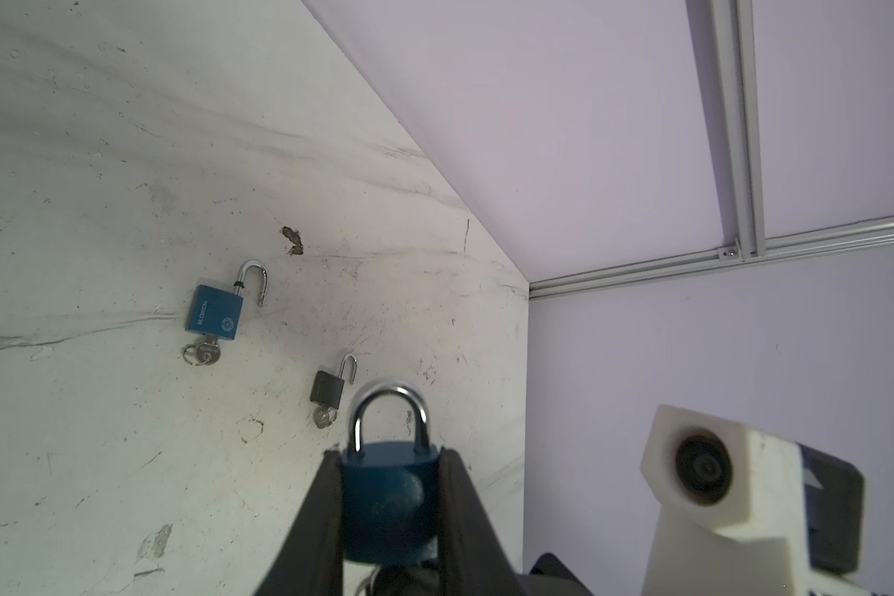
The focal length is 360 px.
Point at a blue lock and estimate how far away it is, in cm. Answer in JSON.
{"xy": [213, 318], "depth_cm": 29.1}
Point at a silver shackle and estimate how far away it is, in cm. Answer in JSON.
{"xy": [389, 388], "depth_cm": 9.4}
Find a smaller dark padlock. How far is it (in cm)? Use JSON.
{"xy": [328, 385], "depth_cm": 36.9}
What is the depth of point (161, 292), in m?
0.28
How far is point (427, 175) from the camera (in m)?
0.60
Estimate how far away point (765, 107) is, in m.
0.45
